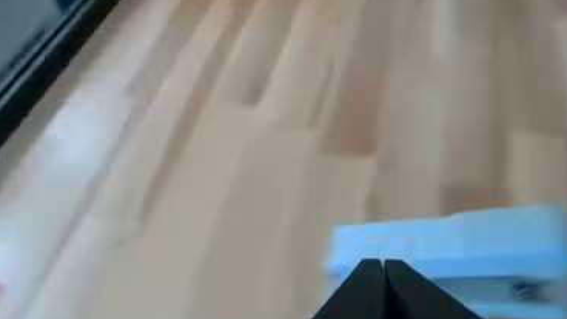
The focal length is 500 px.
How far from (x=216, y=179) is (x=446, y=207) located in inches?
5.80

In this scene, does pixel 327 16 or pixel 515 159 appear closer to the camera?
pixel 515 159

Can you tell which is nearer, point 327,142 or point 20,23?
point 327,142

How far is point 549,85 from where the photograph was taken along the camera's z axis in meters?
0.344

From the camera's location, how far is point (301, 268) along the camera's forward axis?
0.894 feet

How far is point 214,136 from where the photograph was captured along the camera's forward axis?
36.3 cm

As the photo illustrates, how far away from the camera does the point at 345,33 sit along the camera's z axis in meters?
0.430

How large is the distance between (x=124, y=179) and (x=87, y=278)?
0.248 feet

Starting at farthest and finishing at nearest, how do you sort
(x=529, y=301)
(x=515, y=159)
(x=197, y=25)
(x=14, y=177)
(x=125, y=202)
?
(x=197, y=25), (x=14, y=177), (x=125, y=202), (x=515, y=159), (x=529, y=301)

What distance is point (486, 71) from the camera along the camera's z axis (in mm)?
365

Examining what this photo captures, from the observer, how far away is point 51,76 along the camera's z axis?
44.2 cm

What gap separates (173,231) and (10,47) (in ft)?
7.481

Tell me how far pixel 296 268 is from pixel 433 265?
83mm

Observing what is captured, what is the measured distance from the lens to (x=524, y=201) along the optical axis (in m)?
0.278

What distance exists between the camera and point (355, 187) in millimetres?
308

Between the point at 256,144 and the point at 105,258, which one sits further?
the point at 256,144

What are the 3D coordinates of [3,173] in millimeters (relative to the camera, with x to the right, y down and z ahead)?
(-193, 11, 372)

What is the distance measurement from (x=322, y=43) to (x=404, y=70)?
0.255 ft

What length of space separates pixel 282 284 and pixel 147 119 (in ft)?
0.604

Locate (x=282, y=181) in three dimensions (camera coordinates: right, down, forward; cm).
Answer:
(0.0, 1.4, 32.2)

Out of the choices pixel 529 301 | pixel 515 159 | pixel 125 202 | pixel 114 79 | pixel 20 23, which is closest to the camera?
pixel 529 301

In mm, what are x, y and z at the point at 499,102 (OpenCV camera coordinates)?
(153, -40, 340)

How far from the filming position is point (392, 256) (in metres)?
0.225
